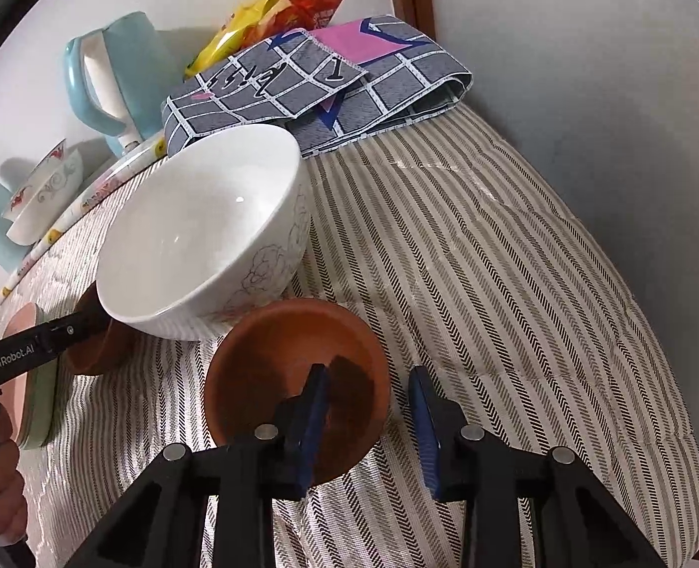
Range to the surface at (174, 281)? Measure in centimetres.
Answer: 15.6 centimetres, roughly.
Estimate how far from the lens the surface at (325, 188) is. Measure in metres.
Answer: I'd estimate 0.193 metres.
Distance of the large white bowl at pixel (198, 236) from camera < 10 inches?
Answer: yes
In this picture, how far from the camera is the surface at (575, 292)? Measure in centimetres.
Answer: 12.4 centimetres or so.
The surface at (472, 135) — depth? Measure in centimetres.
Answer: It's 19.9 centimetres away.
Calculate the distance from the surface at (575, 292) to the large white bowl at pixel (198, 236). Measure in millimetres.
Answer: They're about 212 millimetres apart.
